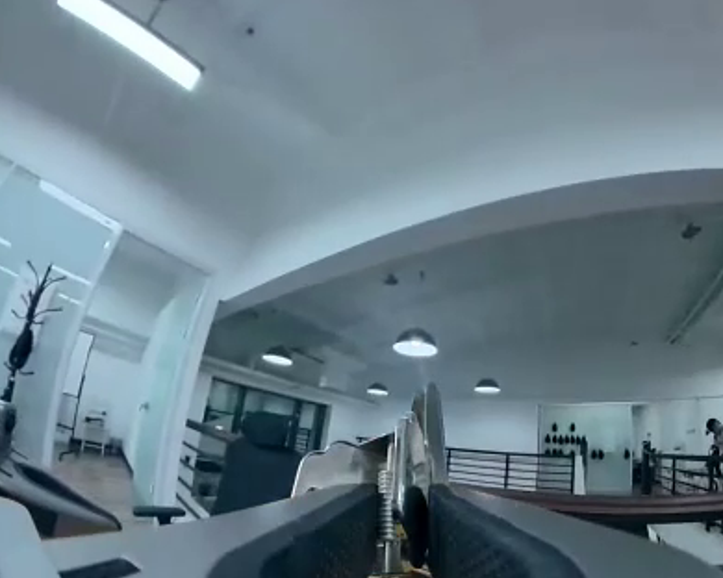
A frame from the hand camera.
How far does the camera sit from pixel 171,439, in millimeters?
Depth: 2347 mm.
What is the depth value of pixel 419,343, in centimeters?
Maybe 350.8 cm.
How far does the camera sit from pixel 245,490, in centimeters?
The depth is 111.5 cm.
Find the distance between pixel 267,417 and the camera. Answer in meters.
1.330 m.
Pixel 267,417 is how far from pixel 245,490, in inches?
The distance is about 14.8 in.
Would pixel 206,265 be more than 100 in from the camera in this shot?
yes
